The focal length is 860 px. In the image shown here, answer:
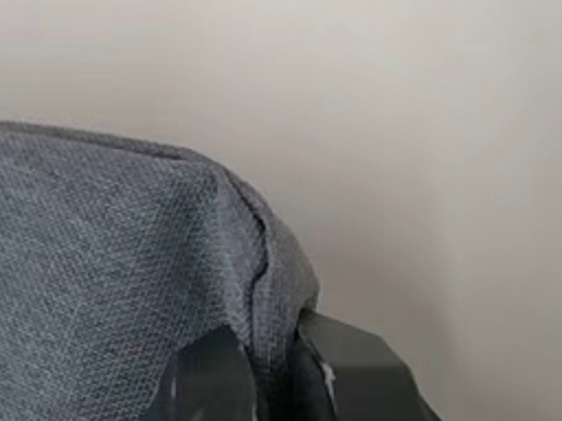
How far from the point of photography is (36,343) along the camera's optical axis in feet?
0.32

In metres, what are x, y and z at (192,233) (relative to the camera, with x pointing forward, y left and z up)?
(0.100, 0.010, -0.003)

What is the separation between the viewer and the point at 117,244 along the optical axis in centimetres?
10.1

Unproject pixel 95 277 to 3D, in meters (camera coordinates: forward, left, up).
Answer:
(0.099, 0.022, -0.008)

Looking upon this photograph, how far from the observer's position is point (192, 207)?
0.333 ft

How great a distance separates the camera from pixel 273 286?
92 mm

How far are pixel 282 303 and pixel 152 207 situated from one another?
2.2 centimetres

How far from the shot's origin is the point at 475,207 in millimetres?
147

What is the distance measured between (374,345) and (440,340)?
0.183 ft

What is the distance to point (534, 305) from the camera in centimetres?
13.6

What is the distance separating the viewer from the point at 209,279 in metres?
0.10

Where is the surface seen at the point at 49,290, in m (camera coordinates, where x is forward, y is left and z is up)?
(0.100, 0.028, -0.009)

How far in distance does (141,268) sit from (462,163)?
7.2cm

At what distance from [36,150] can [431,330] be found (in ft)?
0.22

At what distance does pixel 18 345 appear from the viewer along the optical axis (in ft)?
0.32

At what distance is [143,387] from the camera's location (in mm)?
93
